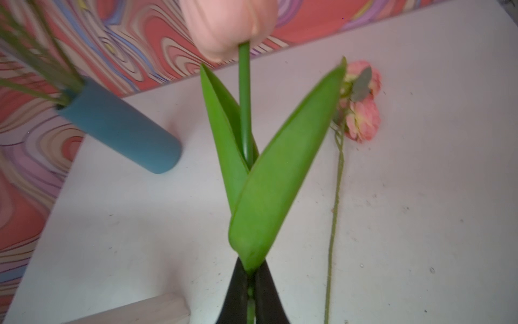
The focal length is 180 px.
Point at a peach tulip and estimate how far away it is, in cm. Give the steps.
Position in the image: (224, 23)
Opposite edges: (189, 31), (272, 31)
Size in the image = 272 - 189 = 83 px
Actual size ~ 3.6 cm
Depth = focal length * actual size / size in the image = 180 * 3.6 / 83 = 7.8 cm
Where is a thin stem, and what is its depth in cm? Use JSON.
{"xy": [245, 103], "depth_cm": 8.3}
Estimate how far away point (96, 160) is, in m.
0.58
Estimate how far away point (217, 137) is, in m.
0.09
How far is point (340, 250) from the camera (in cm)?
27.3
